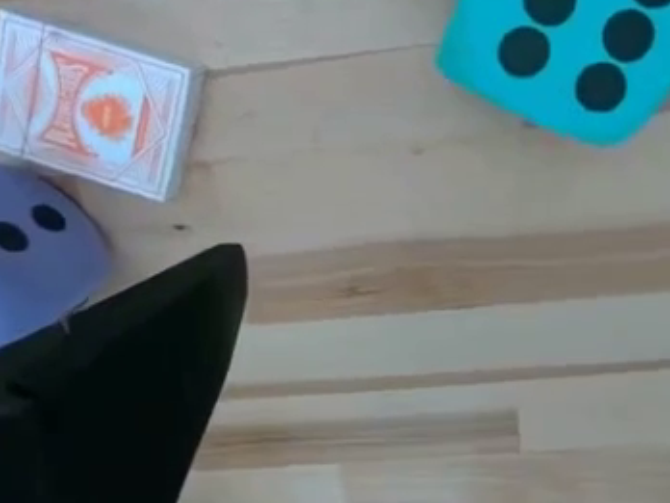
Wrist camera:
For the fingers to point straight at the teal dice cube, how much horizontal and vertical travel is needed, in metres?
Translate 0.042 m to the right and 0.022 m up.
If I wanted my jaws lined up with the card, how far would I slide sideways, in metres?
My estimate is 0.158 m to the left.
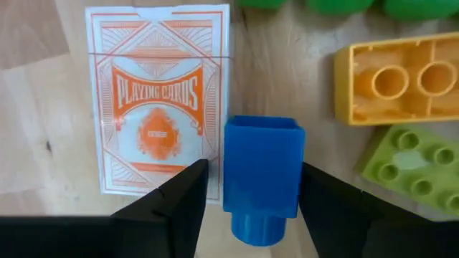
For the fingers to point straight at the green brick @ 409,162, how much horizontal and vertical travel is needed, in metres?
Translate 0.071 m to the right and 0.005 m up.
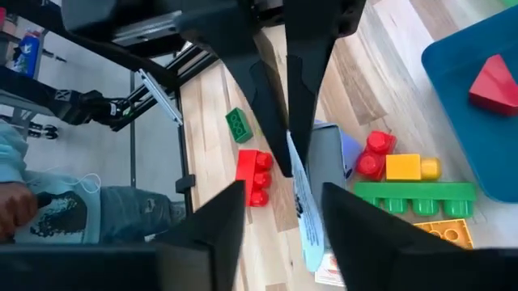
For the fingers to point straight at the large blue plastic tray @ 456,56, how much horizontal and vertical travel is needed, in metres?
Translate 0.230 m to the right and 0.048 m up.
